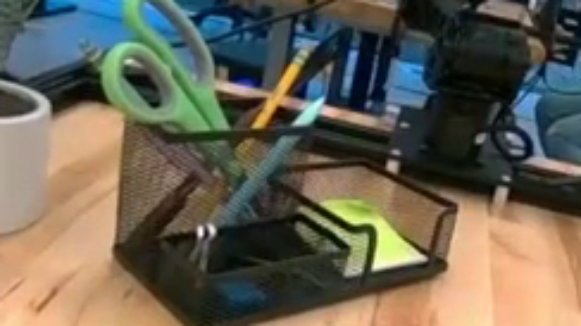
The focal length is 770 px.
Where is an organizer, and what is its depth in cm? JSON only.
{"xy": [296, 253], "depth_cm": 50.5}
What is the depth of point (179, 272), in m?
0.448
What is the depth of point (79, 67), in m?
0.776
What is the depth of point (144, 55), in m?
0.424
